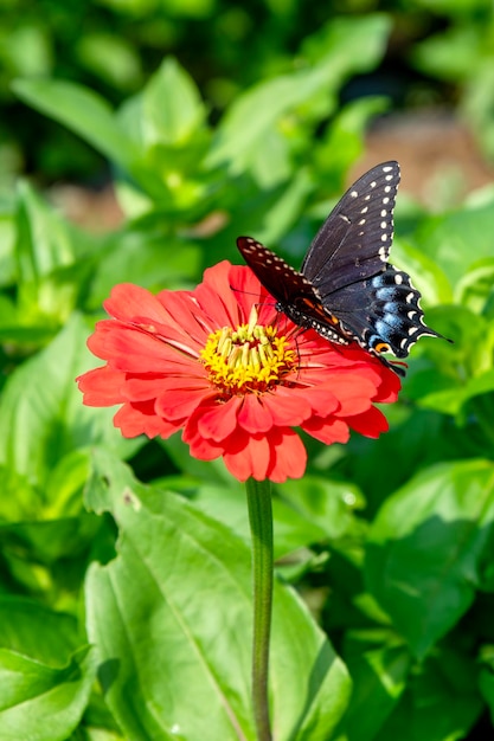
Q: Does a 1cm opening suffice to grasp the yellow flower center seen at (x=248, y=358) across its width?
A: Nope.
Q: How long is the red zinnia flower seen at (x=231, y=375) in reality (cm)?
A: 7.7
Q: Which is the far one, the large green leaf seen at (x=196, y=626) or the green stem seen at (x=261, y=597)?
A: large green leaf
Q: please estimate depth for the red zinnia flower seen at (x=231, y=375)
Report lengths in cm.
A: 43.1
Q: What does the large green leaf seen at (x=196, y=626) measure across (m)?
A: 0.054
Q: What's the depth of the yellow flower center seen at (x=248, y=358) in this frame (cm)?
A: 43.4
